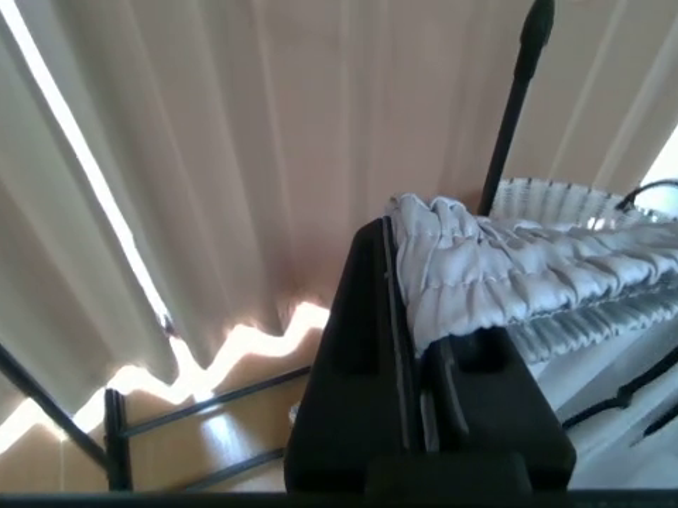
i need the depth for the surface at (30, 433)
(Unit: metres) Just the number.
1.041
Are the camera and the surface at (113, 115) more than 1 metre apart? Return a boolean.
False
i need the depth for the surface at (675, 86)
(Unit: metres) Just the number.
1.059
Is the surface at (24, 115) more in the foreground than the surface at (257, 401)? Return a boolean.
True
